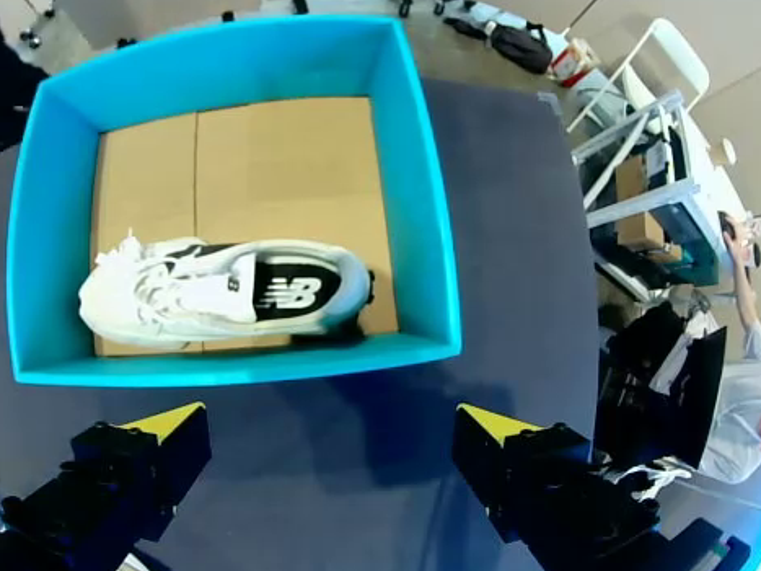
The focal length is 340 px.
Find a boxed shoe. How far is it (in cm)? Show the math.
Position in the image: (220, 294)
Endpoints: (224, 340), (227, 244)
Span in pixels = √((227 - 224)² + (340 - 244)²) = 96 px
True span ≈ 7.6 cm
Distance = focal length · true span / span in pixels = 340 · 7.6 / 96 = 26.9 cm
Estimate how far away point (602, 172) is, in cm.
114.4
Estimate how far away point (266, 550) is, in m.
0.33
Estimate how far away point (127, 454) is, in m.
0.06
